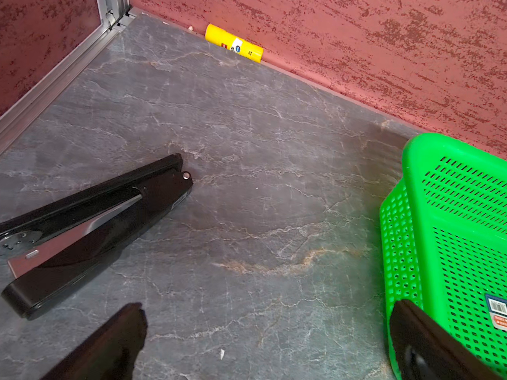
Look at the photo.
What lateral correction lines the TCP up with the sticker @ [505, 311]? Reply in plain English.
29.1 centimeters to the right.

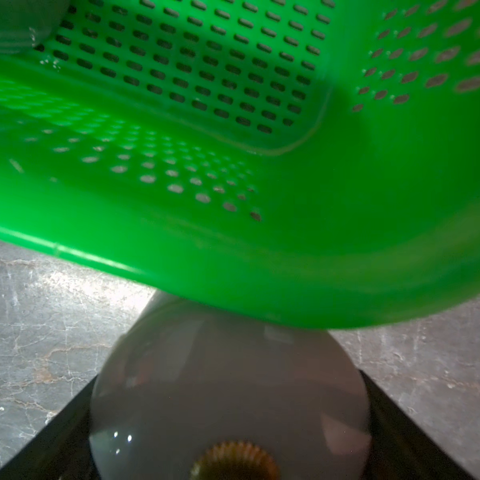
What lateral correction lines the TCP up with the green basket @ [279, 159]? Reply in plain English.
2.7 centimeters to the right.

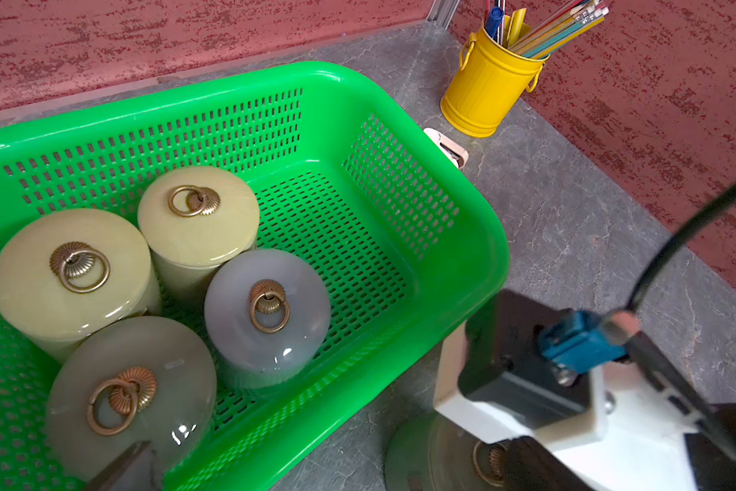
What lateral correction lines the TCP up with the olive canister @ [74, 271]? Reply in plain English.
14.6 centimeters to the left.

